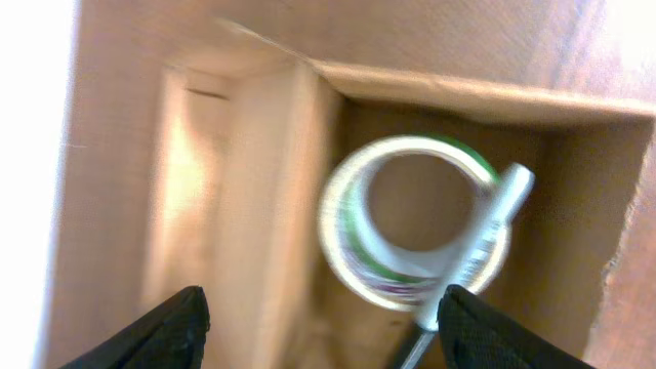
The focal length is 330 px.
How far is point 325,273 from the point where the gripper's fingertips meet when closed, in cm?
16.8

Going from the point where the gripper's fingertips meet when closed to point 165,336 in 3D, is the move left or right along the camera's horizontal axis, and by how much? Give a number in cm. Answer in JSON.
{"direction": "left", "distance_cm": 3.4}

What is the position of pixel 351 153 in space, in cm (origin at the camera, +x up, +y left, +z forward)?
(2.3, -1.6, 24.1)

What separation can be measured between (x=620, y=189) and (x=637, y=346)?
0.157 m

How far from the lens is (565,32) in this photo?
20.5cm

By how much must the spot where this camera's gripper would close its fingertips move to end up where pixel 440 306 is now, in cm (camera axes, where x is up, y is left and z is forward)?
(-0.2, -3.4, 0.2)

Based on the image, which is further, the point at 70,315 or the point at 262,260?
the point at 70,315

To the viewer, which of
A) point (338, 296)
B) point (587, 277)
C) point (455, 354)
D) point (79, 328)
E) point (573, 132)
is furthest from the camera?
point (79, 328)

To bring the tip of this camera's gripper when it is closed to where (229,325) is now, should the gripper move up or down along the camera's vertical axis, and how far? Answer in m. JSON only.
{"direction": "down", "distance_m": 0.050}

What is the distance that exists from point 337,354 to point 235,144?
0.182 m

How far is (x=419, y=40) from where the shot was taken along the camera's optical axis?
22.6 cm

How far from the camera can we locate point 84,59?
29.7 cm

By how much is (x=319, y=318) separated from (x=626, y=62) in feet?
0.881

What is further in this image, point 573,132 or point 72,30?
point 72,30

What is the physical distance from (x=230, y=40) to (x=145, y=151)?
12.2 centimetres

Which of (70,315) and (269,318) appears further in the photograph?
(70,315)

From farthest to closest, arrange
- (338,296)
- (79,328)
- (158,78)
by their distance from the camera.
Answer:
(79,328)
(158,78)
(338,296)

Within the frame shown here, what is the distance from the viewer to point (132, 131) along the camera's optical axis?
0.957 ft

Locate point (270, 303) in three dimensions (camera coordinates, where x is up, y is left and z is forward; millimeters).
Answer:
(-59, 29, 167)

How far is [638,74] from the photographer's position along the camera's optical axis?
0.199 metres

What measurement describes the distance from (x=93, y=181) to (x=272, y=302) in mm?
245

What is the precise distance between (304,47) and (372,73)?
12.8 centimetres

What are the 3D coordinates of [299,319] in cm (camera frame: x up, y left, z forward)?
(-9.7, 2.1, 24.1)

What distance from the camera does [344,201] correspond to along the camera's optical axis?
0.173m

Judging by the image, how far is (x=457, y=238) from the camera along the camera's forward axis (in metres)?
0.233

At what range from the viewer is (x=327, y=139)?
0.182m

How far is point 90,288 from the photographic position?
32.3 centimetres
